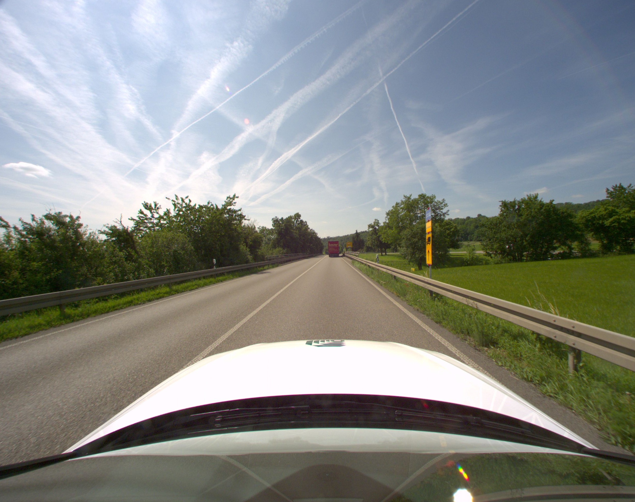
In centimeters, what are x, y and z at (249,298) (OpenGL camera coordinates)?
(-240, -162, -790)

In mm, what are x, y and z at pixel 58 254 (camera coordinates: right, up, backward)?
(-9407, -185, -8472)

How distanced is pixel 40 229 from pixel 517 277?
1110 inches

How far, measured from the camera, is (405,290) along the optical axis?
7782 millimetres

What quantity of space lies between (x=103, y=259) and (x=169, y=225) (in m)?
12.0

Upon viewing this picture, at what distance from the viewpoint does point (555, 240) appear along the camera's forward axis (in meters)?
32.9

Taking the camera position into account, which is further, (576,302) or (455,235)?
(455,235)

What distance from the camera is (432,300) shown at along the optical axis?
19.6ft

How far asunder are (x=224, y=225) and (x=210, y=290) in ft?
37.5

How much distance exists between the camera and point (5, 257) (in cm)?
749

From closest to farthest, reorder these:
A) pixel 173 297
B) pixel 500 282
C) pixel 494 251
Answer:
pixel 173 297
pixel 500 282
pixel 494 251

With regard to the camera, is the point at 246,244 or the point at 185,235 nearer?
the point at 185,235

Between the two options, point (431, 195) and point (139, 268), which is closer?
point (139, 268)

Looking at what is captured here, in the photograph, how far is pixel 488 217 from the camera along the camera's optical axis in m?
39.4

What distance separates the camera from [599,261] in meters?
25.9

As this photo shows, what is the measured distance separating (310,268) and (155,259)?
1197 cm

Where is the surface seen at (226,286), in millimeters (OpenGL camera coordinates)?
(-4574, -1750, -11353)

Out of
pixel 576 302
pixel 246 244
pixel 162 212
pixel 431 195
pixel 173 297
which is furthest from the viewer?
pixel 431 195

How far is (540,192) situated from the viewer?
34.1 metres

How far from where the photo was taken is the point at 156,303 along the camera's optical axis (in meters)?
7.77

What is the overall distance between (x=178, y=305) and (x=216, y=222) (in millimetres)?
12777

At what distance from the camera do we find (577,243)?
36.0m

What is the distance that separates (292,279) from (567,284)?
16933mm
